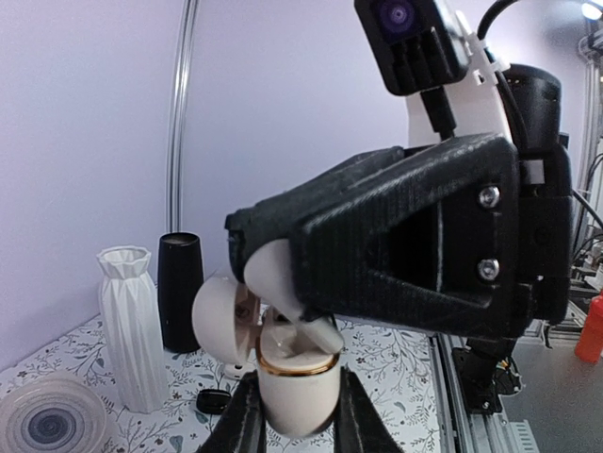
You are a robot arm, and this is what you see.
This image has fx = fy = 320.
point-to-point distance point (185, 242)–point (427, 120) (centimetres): 49.5
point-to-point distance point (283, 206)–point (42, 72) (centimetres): 59.6
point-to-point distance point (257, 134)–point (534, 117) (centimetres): 67.1
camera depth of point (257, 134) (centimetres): 74.9
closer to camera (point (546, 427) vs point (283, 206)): point (283, 206)
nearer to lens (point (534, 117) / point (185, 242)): point (534, 117)
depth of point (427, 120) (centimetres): 12.9
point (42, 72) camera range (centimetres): 38.9
